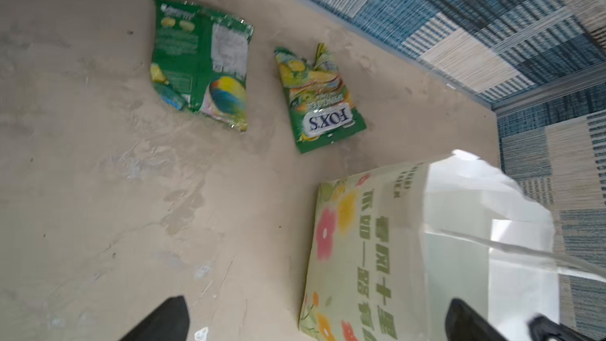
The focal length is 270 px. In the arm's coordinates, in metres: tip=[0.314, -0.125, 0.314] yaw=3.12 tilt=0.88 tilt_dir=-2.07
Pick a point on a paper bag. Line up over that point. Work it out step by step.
Paper bag: pixel (345, 239)
Spot straight below the gripper: (195, 265)
Error right in the image ≈ 0.121 m
Error up in the image ≈ 0.028 m
Image right, in the arm's axes = (cos(yaw), sin(yaw)) = (cos(3.12), sin(3.12)) = (-1.000, 0.022)
Image up, in the arm's axes = (-sin(yaw), cos(yaw)) = (-0.022, -1.000)
Move = error right · image right + error up · image up = 0.121 · (-1.000, 0.022) + 0.028 · (-0.022, -1.000) = (-0.122, -0.025) m
Target = tip + move = (0.314, -0.125) + (-0.122, -0.025) = (0.192, -0.150) m
Distance to move = √((-0.122)² + (-0.025)²) = 0.125 m
Lined up before moving (within 0.02 m)? 0.125 ≥ 0.02, so no
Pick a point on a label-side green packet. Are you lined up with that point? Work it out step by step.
Label-side green packet: pixel (201, 60)
Spot straight below the gripper: (195, 265)
Error right in the image ≈ -0.025 m, ignoring height (the point only appears right of the landing spot because of the viewpoint)
Error up in the image ≈ 0.248 m
Image right, in the arm's axes = (cos(yaw), sin(yaw)) = (cos(3.12), sin(3.12)) = (-1.000, 0.022)
Image up, in the arm's axes = (-sin(yaw), cos(yaw)) = (-0.022, -1.000)
Move = error right · image right + error up · image up = -0.025 · (-1.000, 0.022) + 0.248 · (-0.022, -1.000) = (0.020, -0.249) m
Target = tip + move = (0.314, -0.125) + (0.020, -0.249) = (0.334, -0.374) m
Distance to move = √(0.020² + (-0.249)²) = 0.250 m
Lined up (within 0.02 m)? 0.250 ≥ 0.02, so no
